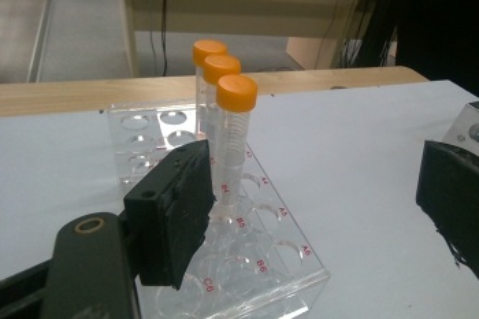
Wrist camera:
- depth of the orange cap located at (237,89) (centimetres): 15
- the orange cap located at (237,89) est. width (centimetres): 2
